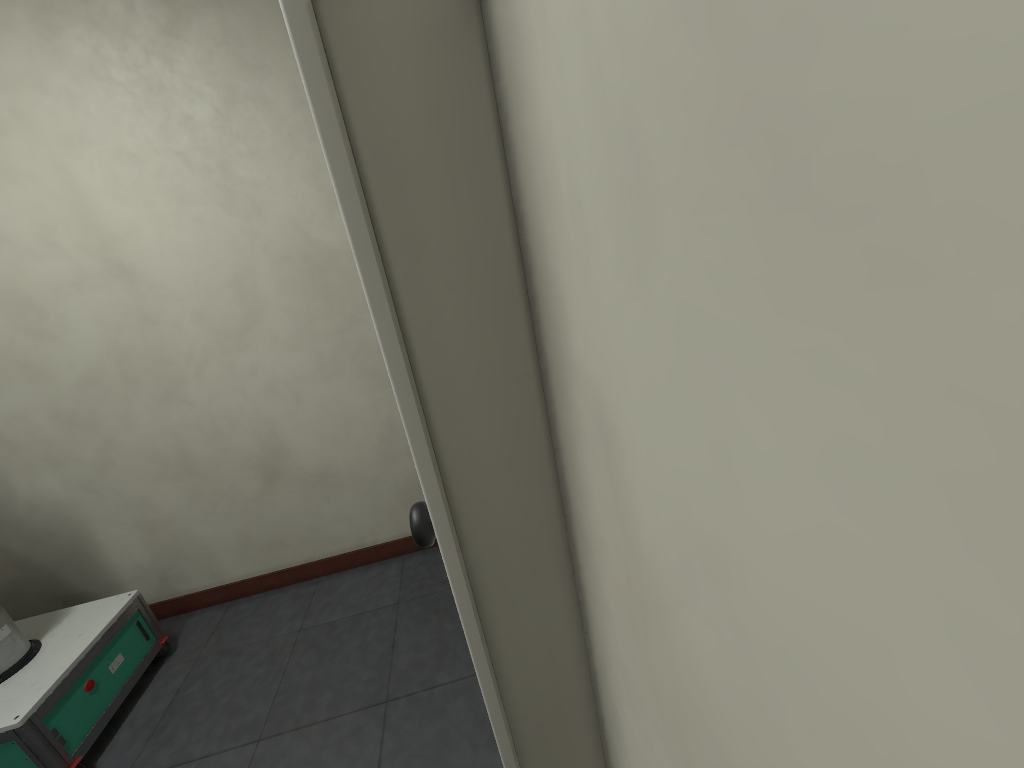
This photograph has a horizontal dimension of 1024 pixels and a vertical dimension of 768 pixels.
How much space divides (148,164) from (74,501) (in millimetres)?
1361

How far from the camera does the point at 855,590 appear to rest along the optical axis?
7.8 cm

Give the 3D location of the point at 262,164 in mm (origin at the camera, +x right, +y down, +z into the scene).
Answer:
(-872, -767, 1409)

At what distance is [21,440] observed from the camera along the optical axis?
1534mm

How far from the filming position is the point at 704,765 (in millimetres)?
178

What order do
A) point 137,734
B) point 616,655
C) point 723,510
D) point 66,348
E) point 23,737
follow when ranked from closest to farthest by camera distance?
point 723,510 < point 616,655 < point 23,737 < point 137,734 < point 66,348

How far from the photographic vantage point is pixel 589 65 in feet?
0.450

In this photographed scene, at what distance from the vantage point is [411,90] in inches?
10.72

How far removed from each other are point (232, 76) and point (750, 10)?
6.030 feet

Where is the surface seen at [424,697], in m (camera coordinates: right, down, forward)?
(-0.283, 1.013, 1.302)

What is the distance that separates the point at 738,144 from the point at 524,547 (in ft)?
1.255

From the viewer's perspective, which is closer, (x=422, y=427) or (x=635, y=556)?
(x=635, y=556)

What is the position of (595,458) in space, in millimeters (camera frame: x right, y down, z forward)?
(50, 44, 241)

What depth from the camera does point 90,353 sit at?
148.8cm

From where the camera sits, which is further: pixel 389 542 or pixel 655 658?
pixel 389 542

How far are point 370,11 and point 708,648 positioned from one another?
1.268 ft

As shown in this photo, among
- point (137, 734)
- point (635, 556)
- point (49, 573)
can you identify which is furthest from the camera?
point (49, 573)

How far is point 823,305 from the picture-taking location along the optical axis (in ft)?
0.235

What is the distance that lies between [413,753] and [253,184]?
1892 mm

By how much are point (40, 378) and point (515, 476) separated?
6.779ft

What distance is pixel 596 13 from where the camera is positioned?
0.125 meters

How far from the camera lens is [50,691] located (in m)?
1.209

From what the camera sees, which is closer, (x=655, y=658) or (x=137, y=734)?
(x=655, y=658)
